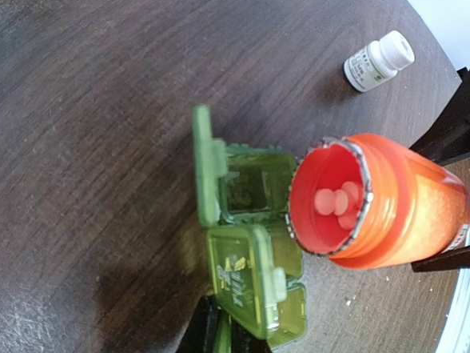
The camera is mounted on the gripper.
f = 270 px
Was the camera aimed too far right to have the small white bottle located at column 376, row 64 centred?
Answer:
no
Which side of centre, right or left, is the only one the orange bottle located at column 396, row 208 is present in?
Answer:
right
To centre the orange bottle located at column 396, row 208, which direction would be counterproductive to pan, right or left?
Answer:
left
